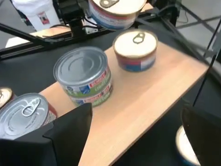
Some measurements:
In gripper coordinates, the vertical delta from the gripper's pointing axis to the red-labelled can at column 22, row 115 is 2.7 inches down.
The sideways correction needed to align the end effector with the red-labelled can at column 22, row 115 is 6.5 inches to the left.
The lateral offset of the green-labelled can at column 84, row 76 from the gripper fingertips is 2.6 inches to the left.
To be level with the red-labelled can at column 22, row 115, the gripper must still advance 3.9 inches.
The estimated depth of the green-labelled can at column 84, row 76 from the camera is 8.4 inches.
